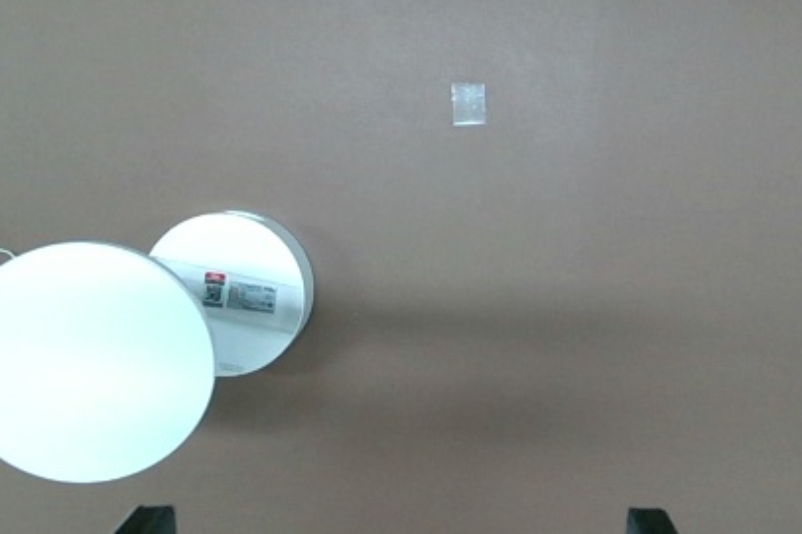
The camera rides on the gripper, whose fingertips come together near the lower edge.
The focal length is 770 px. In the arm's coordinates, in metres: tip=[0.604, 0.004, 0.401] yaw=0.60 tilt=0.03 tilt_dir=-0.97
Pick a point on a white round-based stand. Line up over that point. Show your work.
White round-based stand: pixel (233, 294)
Going straight down, the gripper lands at: (438, 255)
Offset right in the image ≈ -0.146 m
Offset up in the image ≈ -0.021 m
Image right, in the arm's axes = (cos(yaw), sin(yaw)) = (cos(0.60), sin(0.60)) = (0.825, 0.565)
Image up, in the arm's axes = (-sin(yaw), cos(yaw)) = (-0.565, 0.825)
Move = offset right × image right + offset up × image up = -0.146 × (0.825, 0.565) + (-0.021) × (-0.565, 0.825) = (-0.109, -0.100) m
New position = tip + move = (0.604, 0.004) + (-0.109, -0.100) = (0.495, -0.096) m
Length of the move = √((-0.109)² + (-0.100)²) = 0.148 m
Lined up before the move (within 0.02 m)? 0.148 ≥ 0.02, so no
